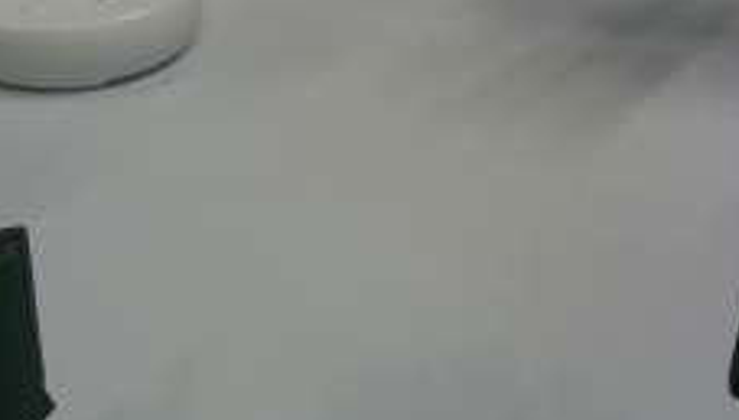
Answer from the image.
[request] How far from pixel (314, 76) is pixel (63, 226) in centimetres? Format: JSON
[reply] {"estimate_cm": 13.9}
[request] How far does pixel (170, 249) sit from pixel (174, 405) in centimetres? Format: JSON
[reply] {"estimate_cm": 6.1}
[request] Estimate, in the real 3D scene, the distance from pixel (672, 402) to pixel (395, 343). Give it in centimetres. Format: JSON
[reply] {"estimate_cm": 7.6}
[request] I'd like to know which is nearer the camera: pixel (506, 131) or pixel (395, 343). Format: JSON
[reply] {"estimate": "pixel (395, 343)"}
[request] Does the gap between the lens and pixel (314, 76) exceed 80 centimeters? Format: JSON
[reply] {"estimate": false}
